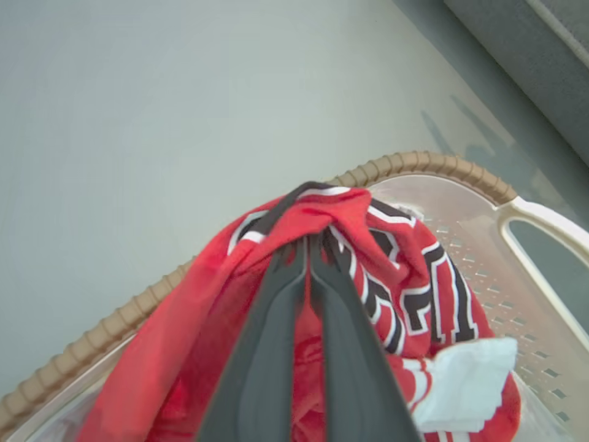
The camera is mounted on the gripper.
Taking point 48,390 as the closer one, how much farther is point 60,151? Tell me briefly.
Just about 17.5 cm.

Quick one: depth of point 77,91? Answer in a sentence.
I'd estimate 31.3 cm.

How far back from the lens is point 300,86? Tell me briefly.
About 35.6 cm from the camera.

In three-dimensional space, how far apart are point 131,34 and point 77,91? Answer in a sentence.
It comes to 9.2 cm.

